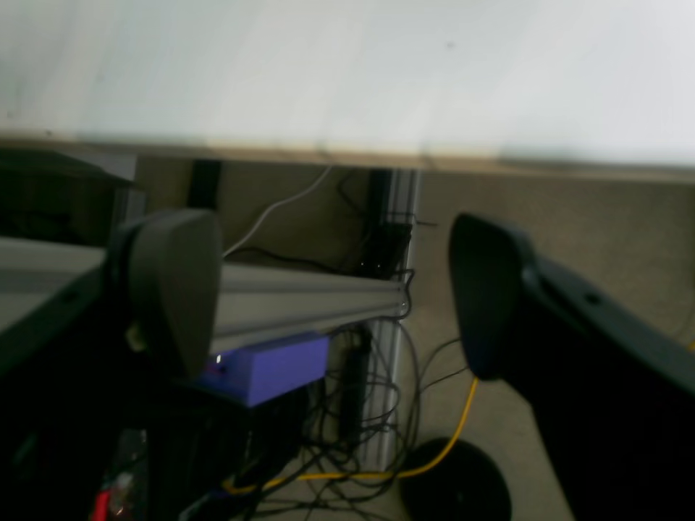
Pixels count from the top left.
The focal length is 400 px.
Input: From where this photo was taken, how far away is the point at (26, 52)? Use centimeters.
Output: roughly 20.8 centimeters
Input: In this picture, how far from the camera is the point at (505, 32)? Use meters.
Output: roughly 0.129 meters
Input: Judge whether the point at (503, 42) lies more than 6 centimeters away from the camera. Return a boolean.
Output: true
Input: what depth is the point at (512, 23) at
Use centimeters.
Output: roughly 12.9 centimeters
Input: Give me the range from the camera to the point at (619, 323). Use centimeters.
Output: roughly 6.4 centimeters
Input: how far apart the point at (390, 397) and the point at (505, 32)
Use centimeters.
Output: roughly 82.9 centimeters
